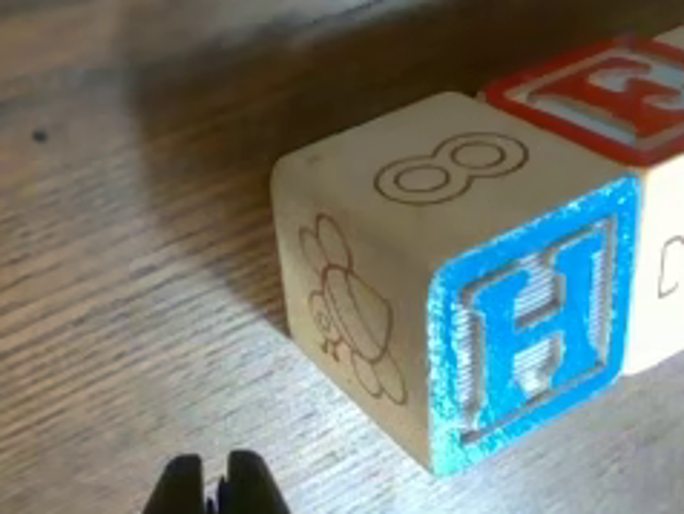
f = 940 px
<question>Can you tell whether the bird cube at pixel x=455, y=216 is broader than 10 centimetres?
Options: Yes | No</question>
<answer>No</answer>
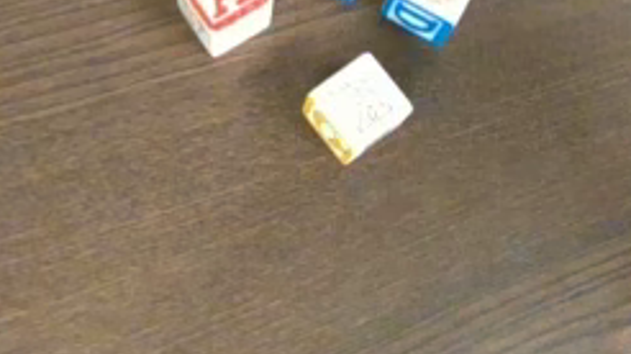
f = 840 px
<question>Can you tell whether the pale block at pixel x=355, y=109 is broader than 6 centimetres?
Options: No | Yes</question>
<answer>No</answer>
